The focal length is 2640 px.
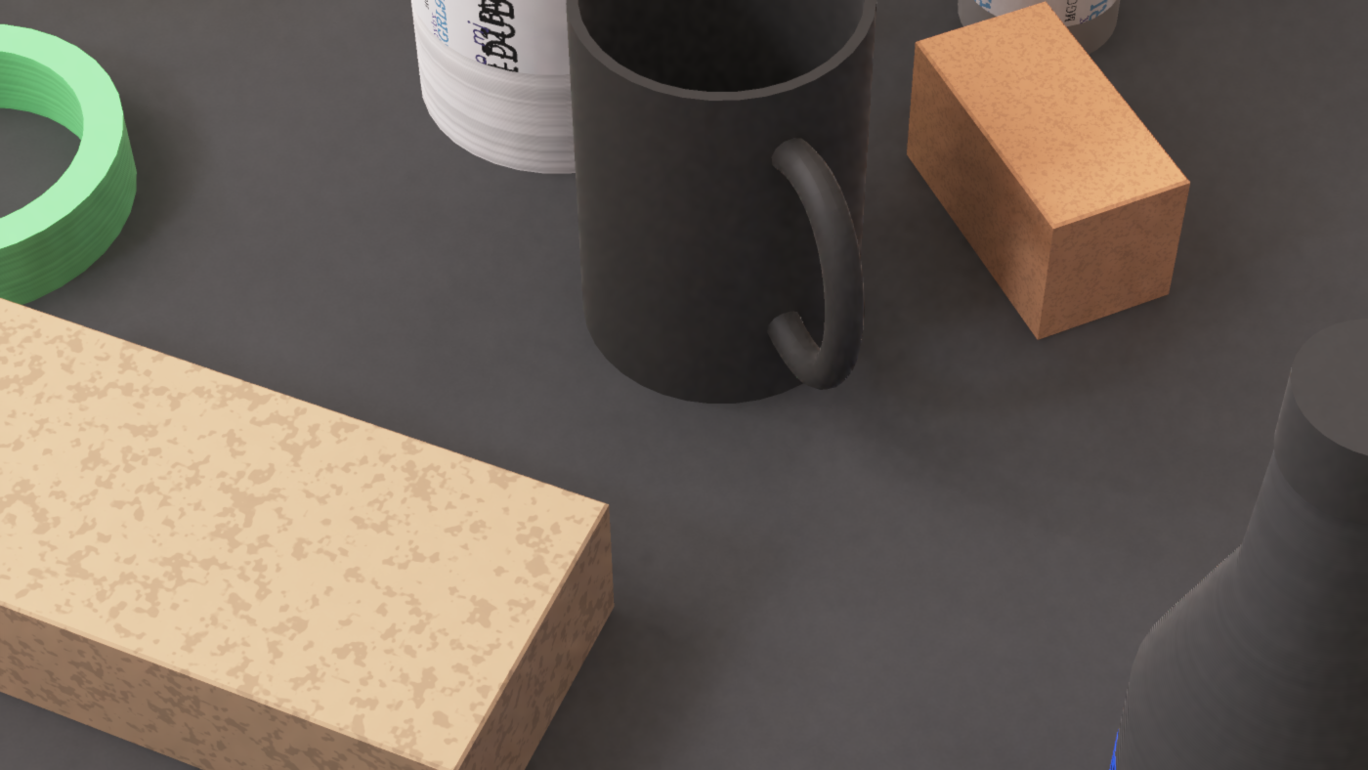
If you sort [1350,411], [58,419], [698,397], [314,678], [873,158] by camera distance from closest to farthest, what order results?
1. [1350,411]
2. [314,678]
3. [58,419]
4. [698,397]
5. [873,158]

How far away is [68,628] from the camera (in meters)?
0.626

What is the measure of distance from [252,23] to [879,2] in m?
0.198

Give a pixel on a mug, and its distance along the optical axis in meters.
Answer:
(722,190), 0.664 meters

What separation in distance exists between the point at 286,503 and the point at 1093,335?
0.237 meters

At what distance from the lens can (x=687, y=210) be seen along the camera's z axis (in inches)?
26.41

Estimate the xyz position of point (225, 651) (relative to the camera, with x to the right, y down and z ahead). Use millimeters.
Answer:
(-108, 63, 621)

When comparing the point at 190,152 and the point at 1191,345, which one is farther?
the point at 190,152

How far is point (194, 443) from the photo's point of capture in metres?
0.662

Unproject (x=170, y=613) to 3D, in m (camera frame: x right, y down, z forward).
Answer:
(-0.122, 0.054, 0.629)

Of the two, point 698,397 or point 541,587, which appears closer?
point 541,587

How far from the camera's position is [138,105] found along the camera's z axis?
807mm

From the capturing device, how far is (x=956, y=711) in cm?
66.2

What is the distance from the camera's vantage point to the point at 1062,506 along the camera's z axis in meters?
0.704

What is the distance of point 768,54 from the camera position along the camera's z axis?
72.7cm

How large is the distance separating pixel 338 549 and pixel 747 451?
5.06 inches

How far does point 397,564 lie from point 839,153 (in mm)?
154

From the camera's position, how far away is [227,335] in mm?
746
